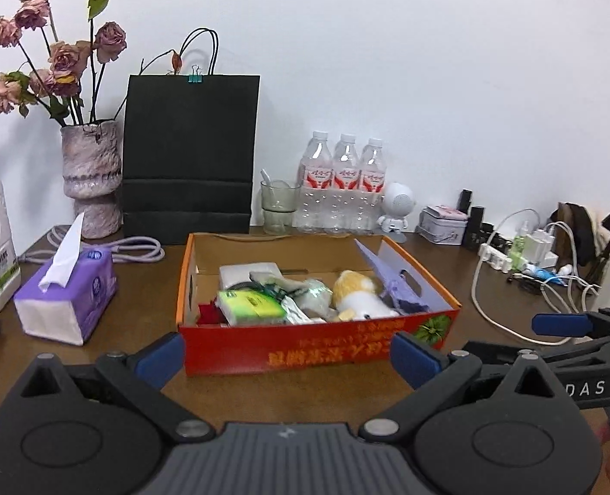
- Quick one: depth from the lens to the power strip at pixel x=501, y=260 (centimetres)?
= 66.5
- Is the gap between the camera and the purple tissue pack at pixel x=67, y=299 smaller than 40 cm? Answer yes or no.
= Yes.
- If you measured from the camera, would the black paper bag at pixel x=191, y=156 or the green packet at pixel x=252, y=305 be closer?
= green packet
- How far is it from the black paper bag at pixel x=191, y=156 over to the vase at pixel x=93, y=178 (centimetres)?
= 20.3
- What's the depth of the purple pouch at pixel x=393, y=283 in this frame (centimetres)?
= 39.5
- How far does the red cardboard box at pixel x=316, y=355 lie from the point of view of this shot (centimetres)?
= 33.1
